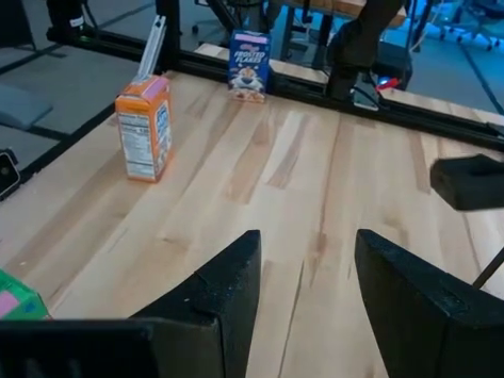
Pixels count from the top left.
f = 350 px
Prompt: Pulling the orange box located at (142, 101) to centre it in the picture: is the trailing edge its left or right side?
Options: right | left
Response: left

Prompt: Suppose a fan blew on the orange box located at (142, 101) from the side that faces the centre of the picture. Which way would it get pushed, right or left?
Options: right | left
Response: left

